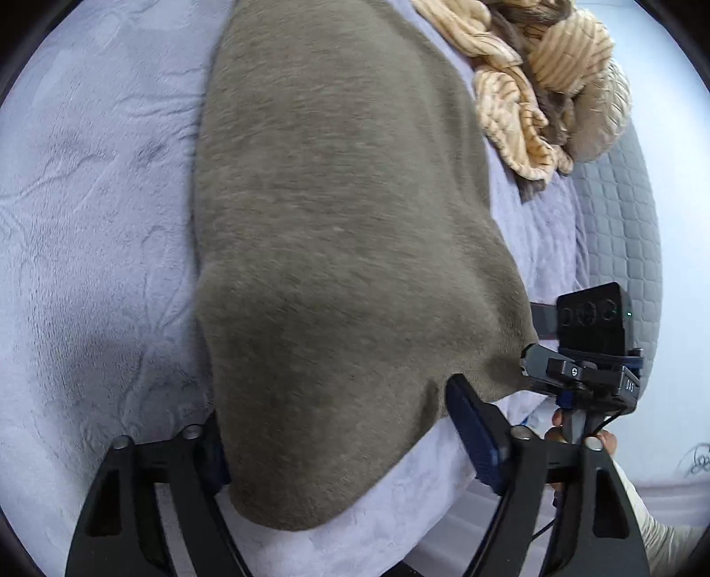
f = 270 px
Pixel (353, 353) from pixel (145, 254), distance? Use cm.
7.3

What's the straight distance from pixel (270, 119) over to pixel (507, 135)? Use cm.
35.1

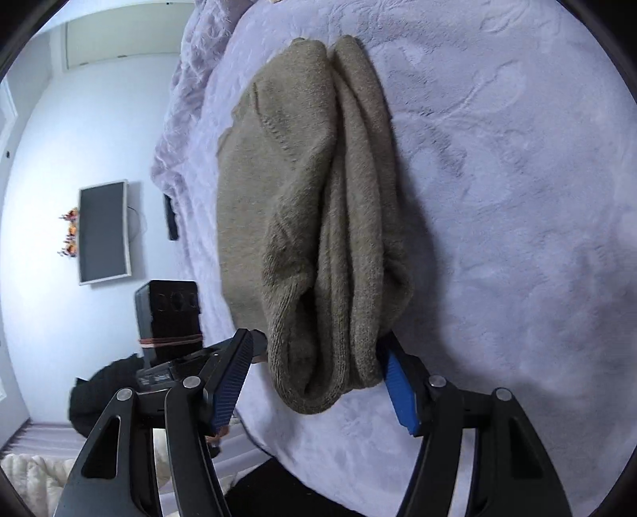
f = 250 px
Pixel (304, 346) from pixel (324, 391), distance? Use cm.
2.5

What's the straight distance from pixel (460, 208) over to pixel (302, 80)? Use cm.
10.8

